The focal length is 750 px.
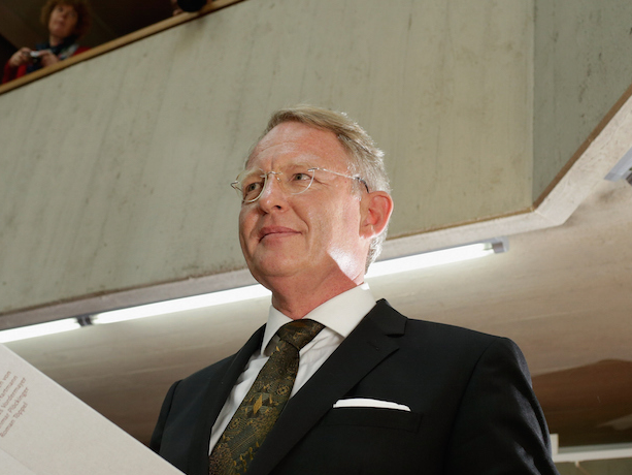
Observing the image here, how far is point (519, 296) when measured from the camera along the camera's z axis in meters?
2.59

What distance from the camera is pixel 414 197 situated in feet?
7.27

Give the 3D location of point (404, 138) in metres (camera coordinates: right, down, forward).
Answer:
(0.28, -0.31, 2.35)

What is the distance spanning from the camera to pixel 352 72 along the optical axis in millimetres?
2610

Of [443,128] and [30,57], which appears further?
[30,57]

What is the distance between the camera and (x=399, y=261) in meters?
2.36

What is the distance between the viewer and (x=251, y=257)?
1434mm

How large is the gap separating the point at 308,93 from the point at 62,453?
2015mm

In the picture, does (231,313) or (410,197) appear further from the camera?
(231,313)

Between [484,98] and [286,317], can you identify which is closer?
[286,317]

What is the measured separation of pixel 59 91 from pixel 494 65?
6.87 feet

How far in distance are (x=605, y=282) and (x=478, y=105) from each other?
2.38 ft

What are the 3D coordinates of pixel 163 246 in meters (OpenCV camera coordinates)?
(-0.55, 0.03, 2.70)

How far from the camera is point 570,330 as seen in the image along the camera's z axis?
9.11 ft

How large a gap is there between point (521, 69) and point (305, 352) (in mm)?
1324

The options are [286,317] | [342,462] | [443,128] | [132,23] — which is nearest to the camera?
[342,462]

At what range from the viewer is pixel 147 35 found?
3.32 meters

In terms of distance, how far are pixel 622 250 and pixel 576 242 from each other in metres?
0.15

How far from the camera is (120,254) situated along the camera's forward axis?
9.18ft

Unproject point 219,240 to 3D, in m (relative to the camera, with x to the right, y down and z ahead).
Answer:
(-0.33, 0.01, 2.58)

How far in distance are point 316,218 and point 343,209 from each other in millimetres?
88

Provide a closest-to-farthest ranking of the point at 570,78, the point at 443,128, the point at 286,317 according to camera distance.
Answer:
the point at 286,317, the point at 570,78, the point at 443,128

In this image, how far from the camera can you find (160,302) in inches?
110
